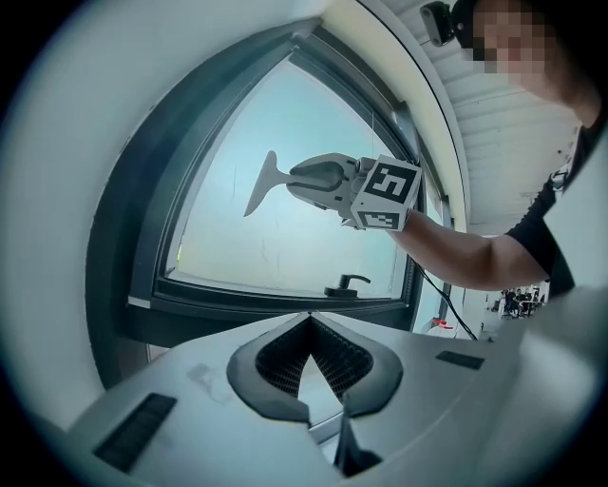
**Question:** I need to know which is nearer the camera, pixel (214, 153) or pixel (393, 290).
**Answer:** Pixel (214, 153).

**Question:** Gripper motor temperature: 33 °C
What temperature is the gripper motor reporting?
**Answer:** 33 °C

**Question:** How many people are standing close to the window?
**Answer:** There is one person close to the window.

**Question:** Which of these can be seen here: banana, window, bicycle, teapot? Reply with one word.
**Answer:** Window

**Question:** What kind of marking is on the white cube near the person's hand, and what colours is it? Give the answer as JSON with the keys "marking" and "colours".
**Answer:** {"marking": "square fiducial-style code", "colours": ["black", "white"]}

